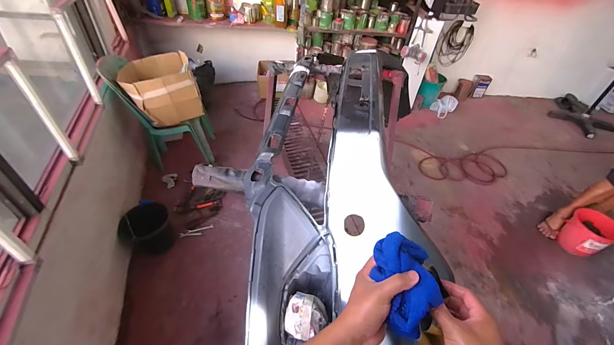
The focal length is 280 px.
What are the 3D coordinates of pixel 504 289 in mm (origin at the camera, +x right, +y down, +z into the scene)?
(1150, 682, 1609)

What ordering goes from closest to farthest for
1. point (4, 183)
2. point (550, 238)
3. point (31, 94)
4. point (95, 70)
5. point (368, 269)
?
point (368, 269)
point (4, 183)
point (31, 94)
point (95, 70)
point (550, 238)

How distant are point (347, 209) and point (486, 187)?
1.957 m

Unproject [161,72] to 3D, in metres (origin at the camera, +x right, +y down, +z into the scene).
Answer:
(-1.040, -0.711, 1.974)

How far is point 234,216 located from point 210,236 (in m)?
0.207

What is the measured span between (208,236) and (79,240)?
743 millimetres

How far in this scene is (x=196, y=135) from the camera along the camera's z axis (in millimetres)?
1943

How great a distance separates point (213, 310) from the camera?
1520 mm

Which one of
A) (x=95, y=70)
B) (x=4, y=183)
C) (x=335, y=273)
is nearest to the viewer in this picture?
(x=335, y=273)

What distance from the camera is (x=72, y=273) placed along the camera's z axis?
1.054m

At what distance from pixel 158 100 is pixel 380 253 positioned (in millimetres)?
1712

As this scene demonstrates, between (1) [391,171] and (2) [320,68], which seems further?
(1) [391,171]

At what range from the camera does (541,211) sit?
1.966 metres

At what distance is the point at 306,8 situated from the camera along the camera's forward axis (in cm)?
250.6

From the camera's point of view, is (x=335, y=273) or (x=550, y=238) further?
(x=550, y=238)

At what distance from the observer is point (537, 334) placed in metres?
1.387

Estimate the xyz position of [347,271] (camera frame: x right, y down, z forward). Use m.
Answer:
(0.084, 0.204, 0.569)

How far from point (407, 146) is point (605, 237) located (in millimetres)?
1340

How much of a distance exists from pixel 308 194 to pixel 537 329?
5.126 ft

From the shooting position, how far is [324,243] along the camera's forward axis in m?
0.606

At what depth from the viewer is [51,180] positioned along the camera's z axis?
1.121 metres

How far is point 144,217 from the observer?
5.098ft

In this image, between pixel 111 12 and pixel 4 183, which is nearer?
pixel 4 183
